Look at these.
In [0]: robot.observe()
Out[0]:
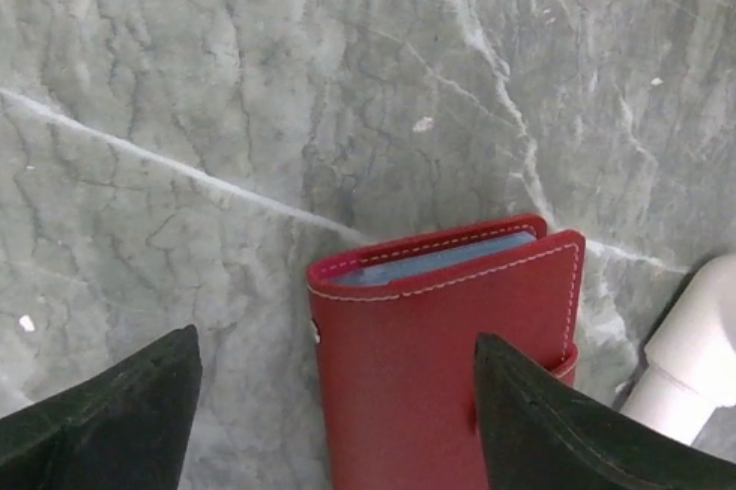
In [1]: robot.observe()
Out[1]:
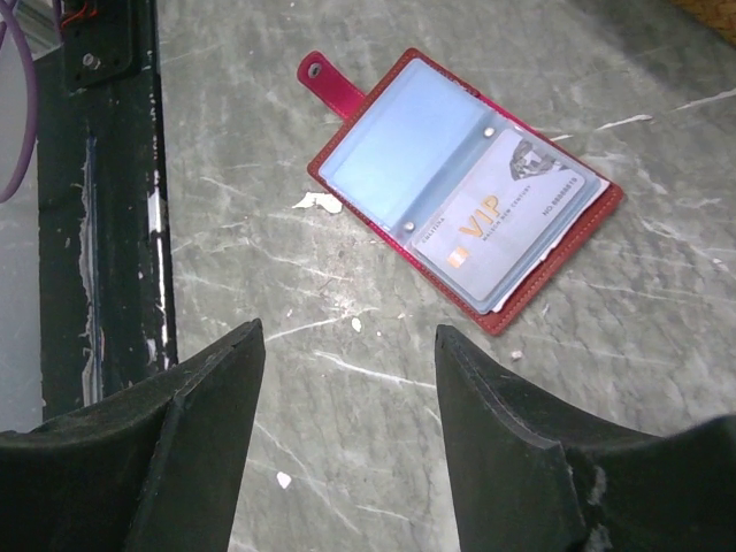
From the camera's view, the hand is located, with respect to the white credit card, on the left.
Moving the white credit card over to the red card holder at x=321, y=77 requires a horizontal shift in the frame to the left.
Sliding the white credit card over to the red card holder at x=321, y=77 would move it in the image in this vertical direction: up.
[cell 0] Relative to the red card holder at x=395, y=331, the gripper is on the left.
